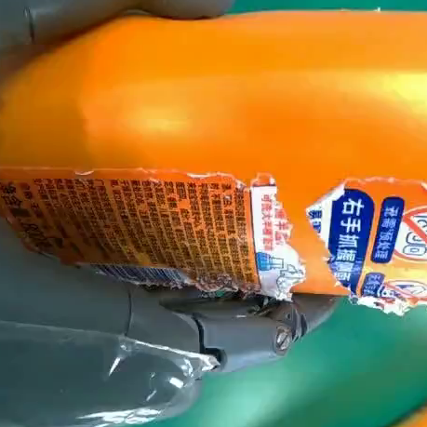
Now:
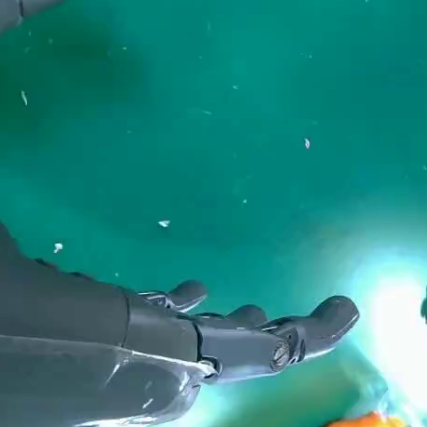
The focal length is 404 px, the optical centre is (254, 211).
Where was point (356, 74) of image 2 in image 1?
out of view
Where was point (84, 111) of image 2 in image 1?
out of view
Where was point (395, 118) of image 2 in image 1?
out of view
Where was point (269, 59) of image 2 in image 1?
out of view
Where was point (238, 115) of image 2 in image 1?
out of view
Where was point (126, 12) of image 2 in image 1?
out of view
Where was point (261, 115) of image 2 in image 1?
out of view
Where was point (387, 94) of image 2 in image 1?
out of view
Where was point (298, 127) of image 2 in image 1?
out of view
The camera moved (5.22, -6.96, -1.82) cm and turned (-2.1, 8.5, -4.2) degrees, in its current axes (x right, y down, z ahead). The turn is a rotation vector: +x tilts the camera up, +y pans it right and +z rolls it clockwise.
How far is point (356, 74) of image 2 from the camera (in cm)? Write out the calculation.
Same point in image 1: out of view, so can't triangulate
Estimated depth ≈ 20.8 cm
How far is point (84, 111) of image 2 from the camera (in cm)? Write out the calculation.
Same point in image 1: out of view, so can't triangulate
Estimated depth ≈ 16.5 cm
